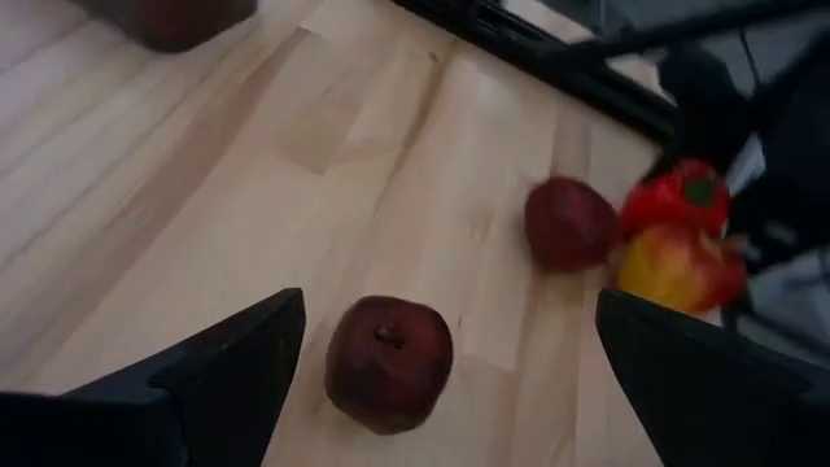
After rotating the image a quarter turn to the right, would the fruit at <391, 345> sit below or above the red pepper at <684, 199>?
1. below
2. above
2
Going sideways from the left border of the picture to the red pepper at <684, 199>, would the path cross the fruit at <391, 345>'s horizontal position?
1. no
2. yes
2
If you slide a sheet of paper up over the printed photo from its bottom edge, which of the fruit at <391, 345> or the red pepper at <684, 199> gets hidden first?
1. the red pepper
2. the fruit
2
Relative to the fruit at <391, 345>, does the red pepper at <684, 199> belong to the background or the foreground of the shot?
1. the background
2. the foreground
1
